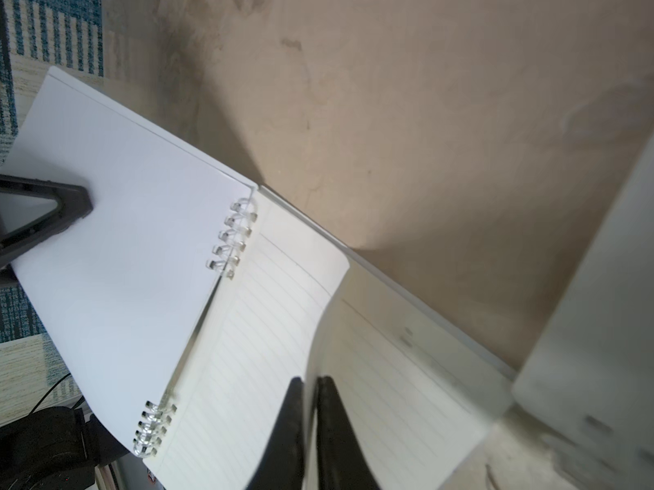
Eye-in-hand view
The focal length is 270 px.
### Which one is closer up, the spot at (347, 43) or the lined page near (261, 322)?
spot at (347, 43)

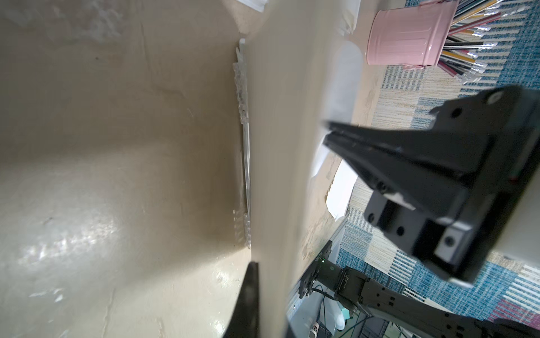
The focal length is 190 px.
### Which one is closer up, the spot at (78, 196) or the spot at (135, 215)?
spot at (78, 196)

